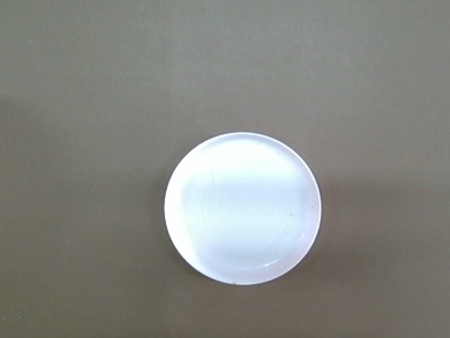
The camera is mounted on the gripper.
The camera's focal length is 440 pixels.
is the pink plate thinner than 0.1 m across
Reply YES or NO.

NO

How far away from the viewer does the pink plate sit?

0.542 m

